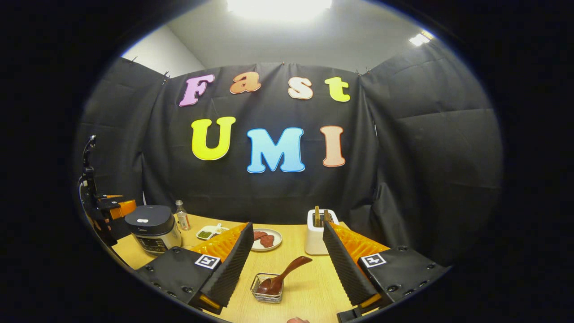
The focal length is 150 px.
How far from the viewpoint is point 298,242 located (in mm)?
581

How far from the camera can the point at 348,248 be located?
8.3 centimetres

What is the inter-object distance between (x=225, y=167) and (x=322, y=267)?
2.755ft

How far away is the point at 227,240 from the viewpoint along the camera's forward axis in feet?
0.31

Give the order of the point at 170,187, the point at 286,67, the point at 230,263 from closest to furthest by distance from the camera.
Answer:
the point at 230,263, the point at 170,187, the point at 286,67

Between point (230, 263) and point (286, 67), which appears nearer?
point (230, 263)

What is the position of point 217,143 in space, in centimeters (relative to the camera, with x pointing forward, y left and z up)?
(88.1, 48.0, 15.9)

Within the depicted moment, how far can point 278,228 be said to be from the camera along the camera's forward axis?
2.404ft

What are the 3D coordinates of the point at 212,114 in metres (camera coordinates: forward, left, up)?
(0.879, 0.550, 0.414)

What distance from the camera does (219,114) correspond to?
0.89m

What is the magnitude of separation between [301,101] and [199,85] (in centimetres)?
89.5

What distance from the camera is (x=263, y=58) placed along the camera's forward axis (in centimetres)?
99.2

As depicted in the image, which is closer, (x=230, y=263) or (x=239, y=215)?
(x=230, y=263)

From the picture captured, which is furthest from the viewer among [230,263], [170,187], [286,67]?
[286,67]

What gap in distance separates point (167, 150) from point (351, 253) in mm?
1242

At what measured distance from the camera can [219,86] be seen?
35.24 inches

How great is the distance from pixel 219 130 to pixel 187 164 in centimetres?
36.5

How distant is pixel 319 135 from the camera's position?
96.1 centimetres

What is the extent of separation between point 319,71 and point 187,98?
1169 mm

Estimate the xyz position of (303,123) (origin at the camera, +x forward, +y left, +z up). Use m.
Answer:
(0.951, -0.105, 0.320)

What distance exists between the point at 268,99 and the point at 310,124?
0.37m

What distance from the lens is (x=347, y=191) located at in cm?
98.1
